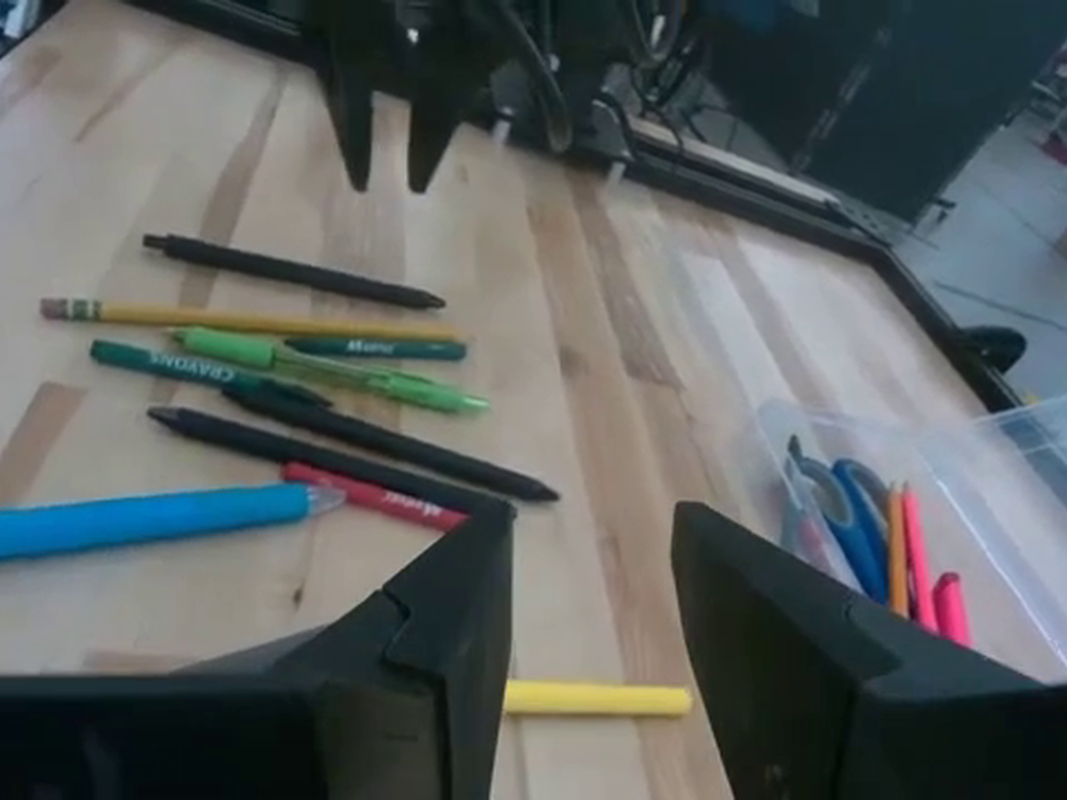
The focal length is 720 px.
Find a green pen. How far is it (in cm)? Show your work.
Pixel: (236, 347)
Opposite edges: (172, 334), (488, 407)
Size in pixels = √((488 - 172)² + (407 - 334)²) = 324 px
True size ≈ 13.8 cm
Distance = focal length × true size / size in pixels = 720 × 13.8 / 324 = 30.7 cm
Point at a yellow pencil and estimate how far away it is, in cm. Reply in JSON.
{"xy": [58, 307], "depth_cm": 28.4}
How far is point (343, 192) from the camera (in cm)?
44.0
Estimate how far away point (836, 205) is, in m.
0.79
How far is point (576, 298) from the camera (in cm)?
45.7
